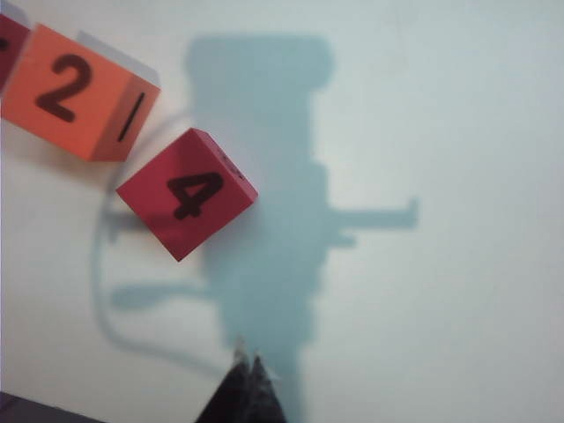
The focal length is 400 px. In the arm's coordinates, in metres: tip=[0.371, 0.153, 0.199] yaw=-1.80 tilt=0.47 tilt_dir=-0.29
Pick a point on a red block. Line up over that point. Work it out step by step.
Red block: at (189, 191)
Going straight down, the gripper lands at: (269, 245)
Offset right in the image ~ -0.040 m
Offset up in the image ~ 0.037 m
Image right, in the arm's axes = (cos(yaw), sin(yaw)) = (cos(-1.80), sin(-1.80)) = (-0.227, -0.974)
Image up, in the arm's axes = (-sin(yaw), cos(yaw)) = (0.974, -0.227)
Move = offset right * image right + offset up * image up = -0.040 * (-0.227, -0.974) + 0.037 * (0.974, -0.227) = (0.045, 0.031) m
Goal = tip + move = (0.371, 0.153) + (0.045, 0.031) = (0.416, 0.184) m
Length of the move = sqrt(0.045**2 + 0.031**2) = 0.055 m
Lined up to begin with (within 0.02 m)? 0.055 >= 0.02, so no
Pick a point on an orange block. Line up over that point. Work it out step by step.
Orange block: at (67, 94)
Going straight down, the gripper lands at: (269, 245)
Offset right in the image ~ -0.098 m
Offset up in the image ~ 0.083 m
Image right, in the arm's axes = (cos(yaw), sin(yaw)) = (cos(-1.80), sin(-1.80)) = (-0.227, -0.974)
Image up, in the arm's axes = (-sin(yaw), cos(yaw)) = (0.974, -0.227)
Move = offset right * image right + offset up * image up = -0.098 * (-0.227, -0.974) + 0.083 * (0.974, -0.227) = (0.103, 0.077) m
Goal = tip + move = (0.371, 0.153) + (0.103, 0.077) = (0.474, 0.230) m
Length of the move = sqrt(0.103**2 + 0.077**2) = 0.129 m
Lined up to begin with (within 0.02 m)? 0.129 >= 0.02, so no
